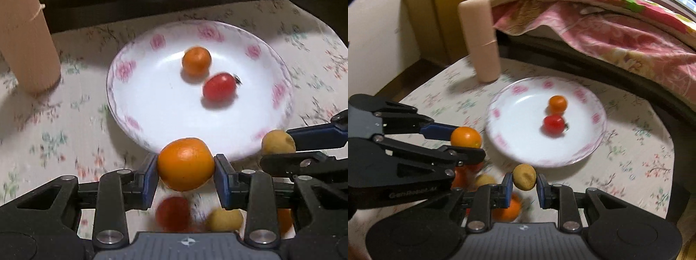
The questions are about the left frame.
Please work out how wide the red tomato at x=219, y=86 is.

1.3 in

Which is the closer of the two, the flowered cloth at x=15, y=144 or the ribbed pink cylinder at x=12, y=12?

the ribbed pink cylinder

What's the distance from my viewpoint to the plate at x=133, y=123?

8.8 in

